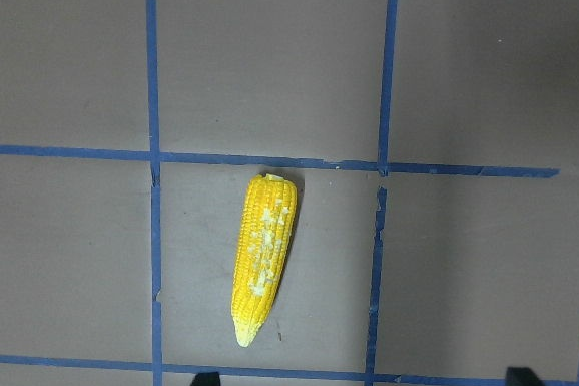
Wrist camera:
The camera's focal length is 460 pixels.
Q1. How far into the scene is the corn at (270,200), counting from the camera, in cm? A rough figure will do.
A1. Approximately 45 cm.

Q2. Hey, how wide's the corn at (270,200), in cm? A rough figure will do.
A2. Approximately 5 cm.

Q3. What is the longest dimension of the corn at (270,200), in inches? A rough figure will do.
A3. Approximately 7 in.

